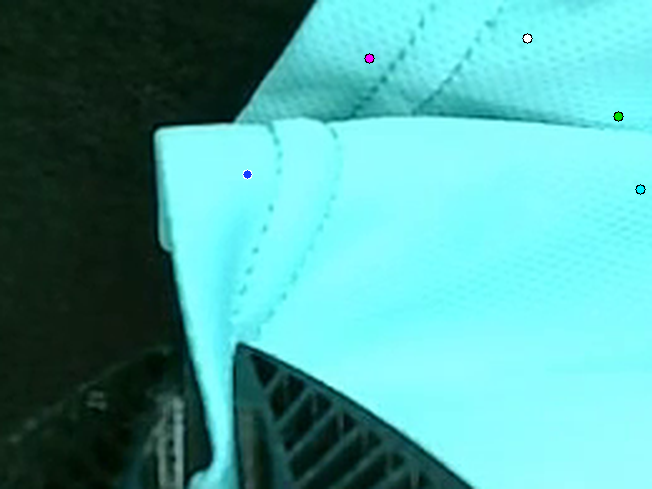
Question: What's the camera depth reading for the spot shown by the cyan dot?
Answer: about 0.154 metres

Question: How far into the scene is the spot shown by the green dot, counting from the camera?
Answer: about 0.153 metres

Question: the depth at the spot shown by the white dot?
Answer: about 0.147 metres

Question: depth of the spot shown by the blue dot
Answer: about 0.139 metres

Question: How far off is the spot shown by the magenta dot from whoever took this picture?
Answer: about 0.146 metres

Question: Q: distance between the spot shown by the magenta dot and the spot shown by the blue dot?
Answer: about 0.023 metres

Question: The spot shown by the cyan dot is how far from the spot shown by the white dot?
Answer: about 0.026 metres

